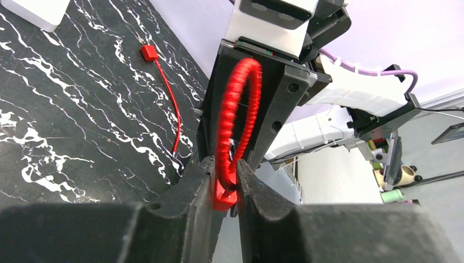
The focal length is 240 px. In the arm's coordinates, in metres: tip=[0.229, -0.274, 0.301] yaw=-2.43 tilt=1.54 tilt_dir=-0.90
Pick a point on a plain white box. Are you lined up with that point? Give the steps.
Plain white box: at (42, 12)
Going straight down, the gripper lands at: (40, 232)
Offset right in the picture ≈ -0.133 m
Offset up in the picture ≈ 0.296 m
Picture right, in the arm's axes = (cos(yaw), sin(yaw)) = (cos(-2.43), sin(-2.43)) = (-0.757, -0.653)
Picture up, in the arm's axes = (-sin(yaw), cos(yaw)) = (0.653, -0.757)
Move = offset right × picture right + offset up × picture up = -0.133 × (-0.757, -0.653) + 0.296 × (0.653, -0.757) = (0.294, -0.137) m
Target = tip + move = (0.229, -0.274) + (0.294, -0.137) = (0.523, -0.411) m
Length of the move = √(0.294² + (-0.137)²) = 0.324 m
Lined up (within 0.02 m)? 0.324 ≥ 0.02, so no
